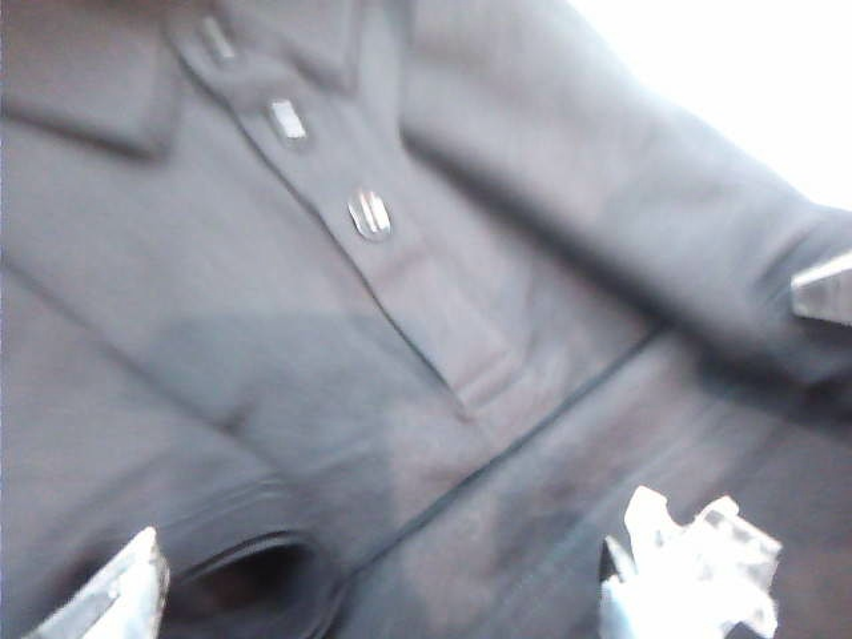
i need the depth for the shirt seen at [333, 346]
around 17.7cm
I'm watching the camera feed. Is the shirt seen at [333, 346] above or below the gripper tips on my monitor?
above
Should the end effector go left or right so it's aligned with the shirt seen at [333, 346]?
left
